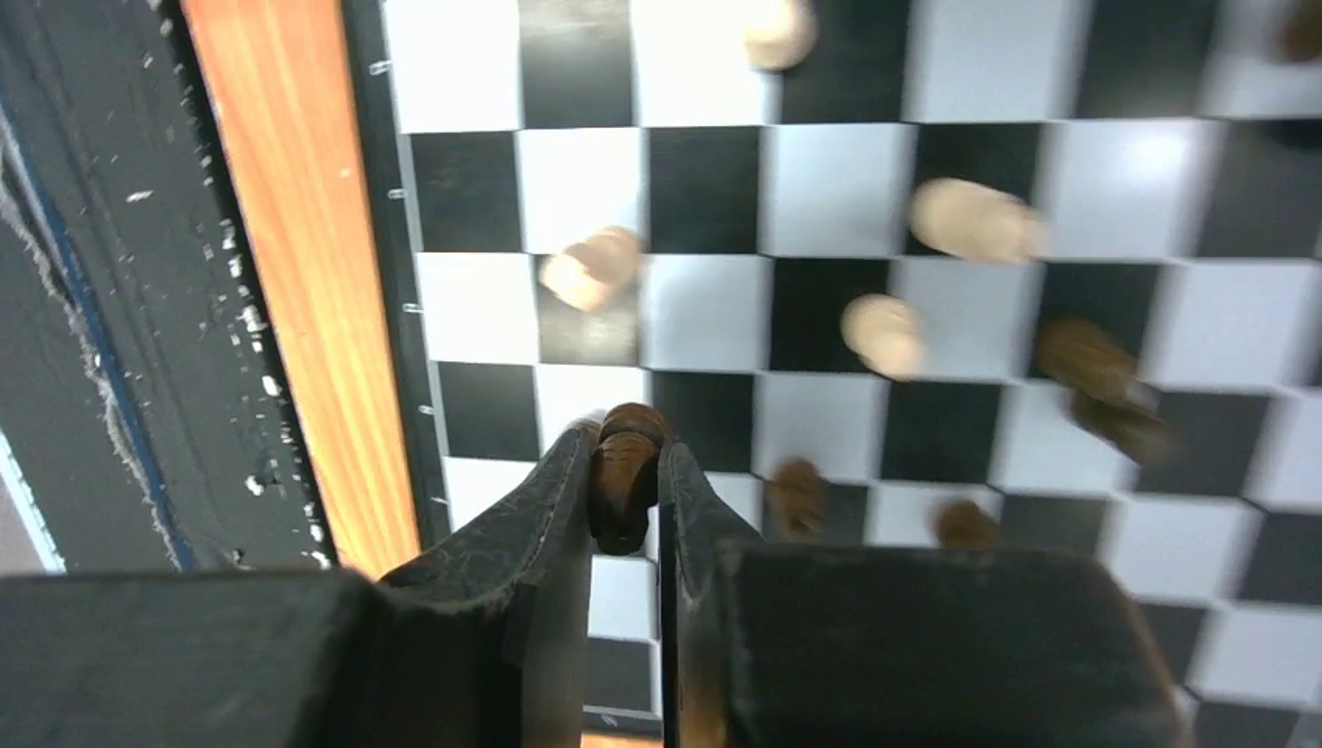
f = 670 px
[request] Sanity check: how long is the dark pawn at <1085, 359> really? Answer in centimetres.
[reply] Approx. 2.3 centimetres
